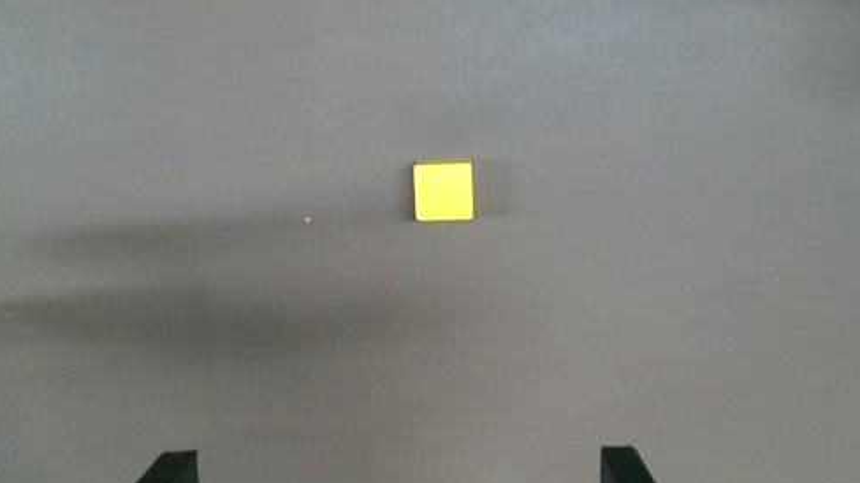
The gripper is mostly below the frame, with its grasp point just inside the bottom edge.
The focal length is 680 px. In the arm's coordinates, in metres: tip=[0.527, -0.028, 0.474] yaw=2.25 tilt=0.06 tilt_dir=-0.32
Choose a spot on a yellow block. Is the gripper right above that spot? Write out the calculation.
Yellow block: at (444, 183)
Going straight down, the gripper lands at: (453, 209)
Error right in the image ~ -0.008 m
Error up in the image ~ 0.022 m
Image right, in the arm's axes = (cos(yaw), sin(yaw)) = (cos(2.25), sin(2.25)) = (-0.628, 0.778)
Image up, in the arm's axes = (-sin(yaw), cos(yaw)) = (-0.778, -0.628)
Move = error right * image right + error up * image up = -0.008 * (-0.628, 0.778) + 0.022 * (-0.778, -0.628) = (-0.012, -0.020) m
Goal = tip + move = (0.527, -0.028) + (-0.012, -0.020) = (0.515, -0.048) m
Distance to move = sqrt((-0.012)**2 + (-0.020)**2) = 0.023 m
Lined up (within 0.02 m)? 0.023 >= 0.02, so no
